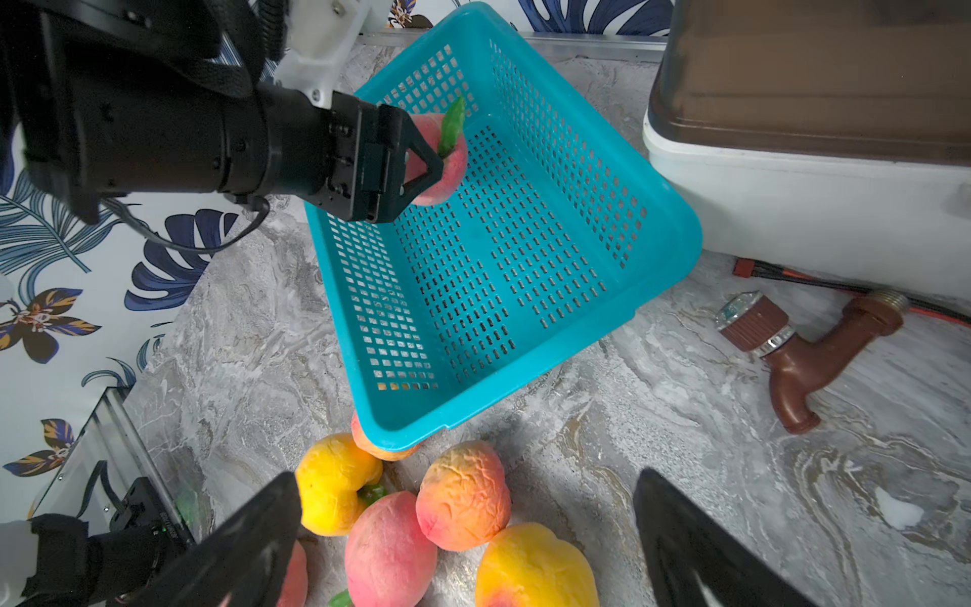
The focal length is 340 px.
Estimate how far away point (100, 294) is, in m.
0.528
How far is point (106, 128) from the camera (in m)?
0.131
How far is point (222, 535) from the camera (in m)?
0.070
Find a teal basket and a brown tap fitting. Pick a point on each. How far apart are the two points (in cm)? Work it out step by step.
Teal basket: pixel (473, 292), depth ≈ 36.3 cm
Brown tap fitting: pixel (807, 365), depth ≈ 22.6 cm
Difference in the image plane ≈ 22.7 cm
Depth difference = 36.3 - 22.6 = 13.7 cm
Distance = sqrt(difference in the image plane^2 + depth difference^2) = sqrt(22.7^2 + 13.7^2) = 26.5 cm
